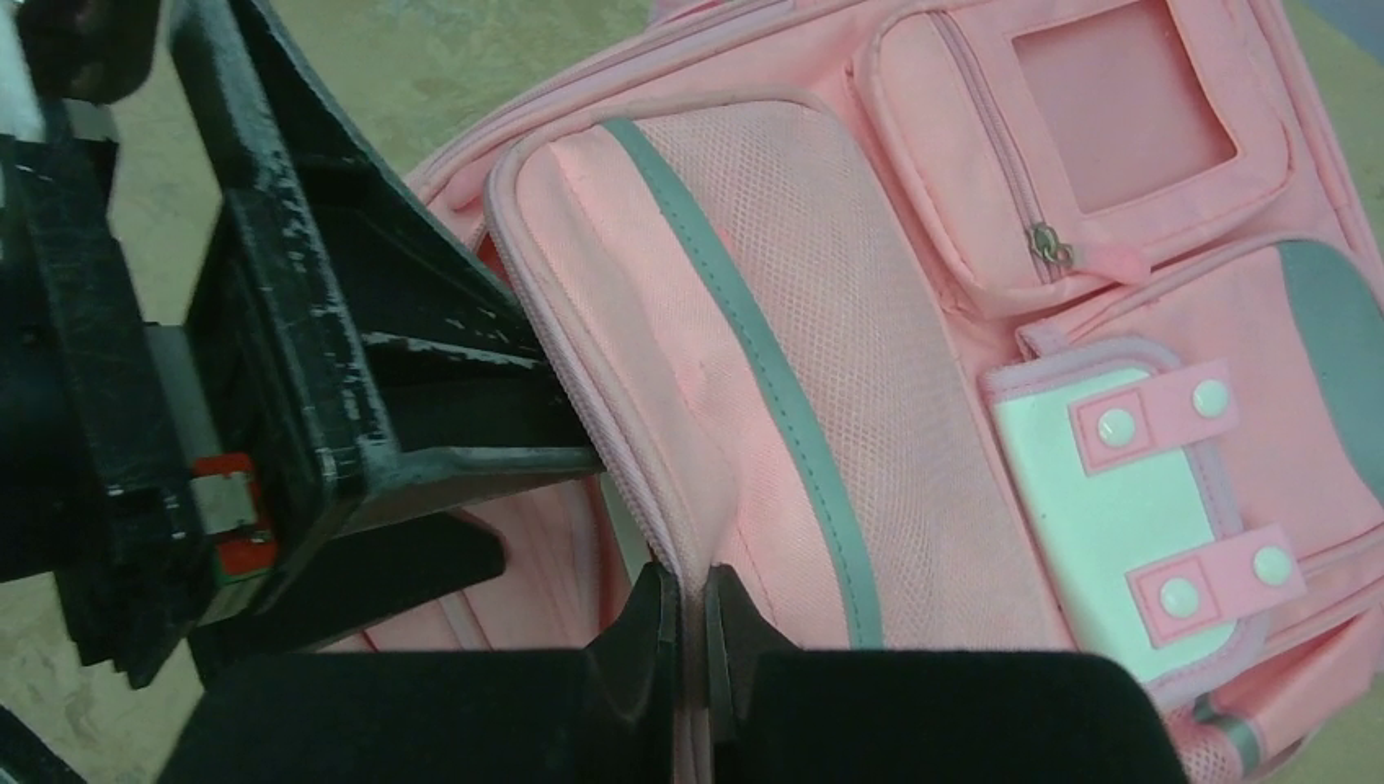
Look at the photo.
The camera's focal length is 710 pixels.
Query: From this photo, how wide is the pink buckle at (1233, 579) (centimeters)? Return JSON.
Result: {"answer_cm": 2}
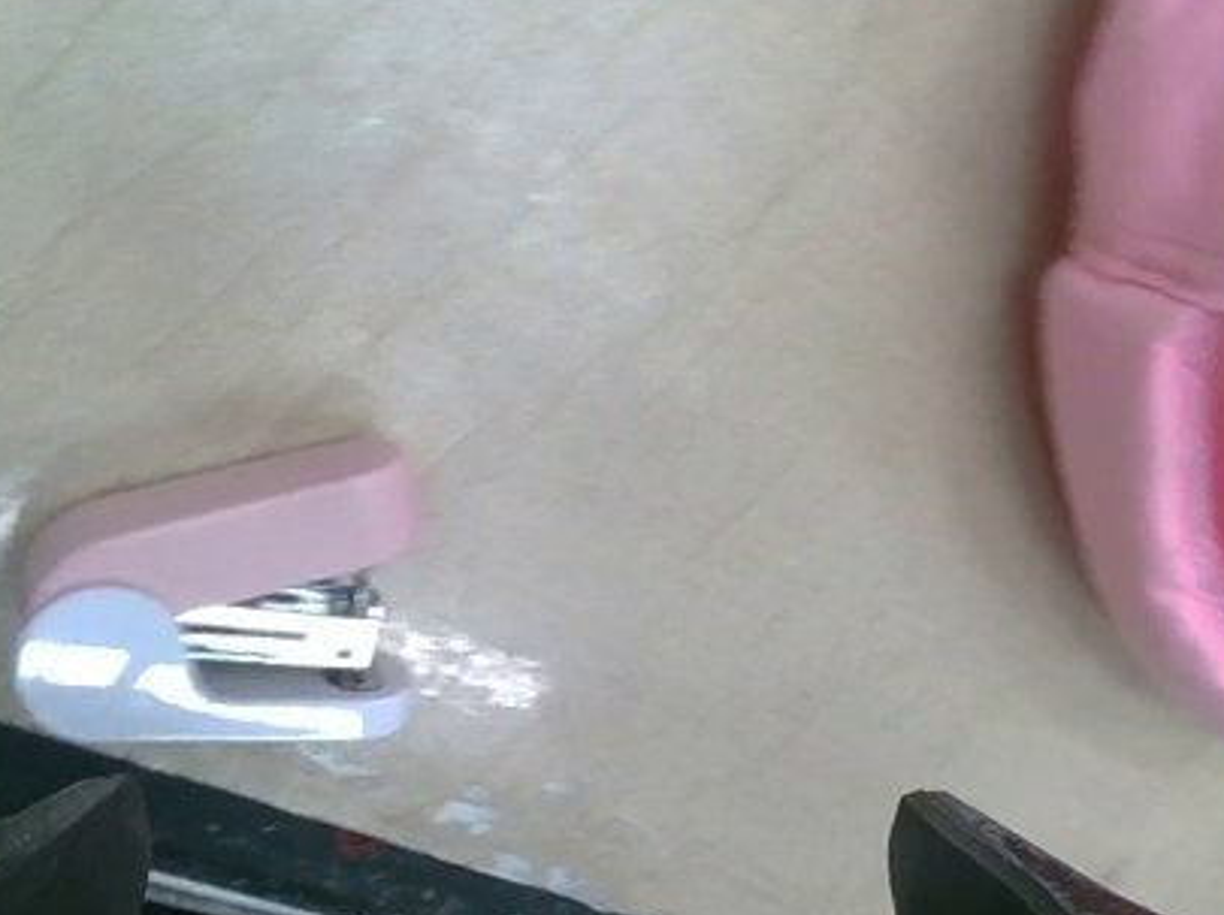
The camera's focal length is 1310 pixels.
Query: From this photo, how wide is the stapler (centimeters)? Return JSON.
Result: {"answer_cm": 6}
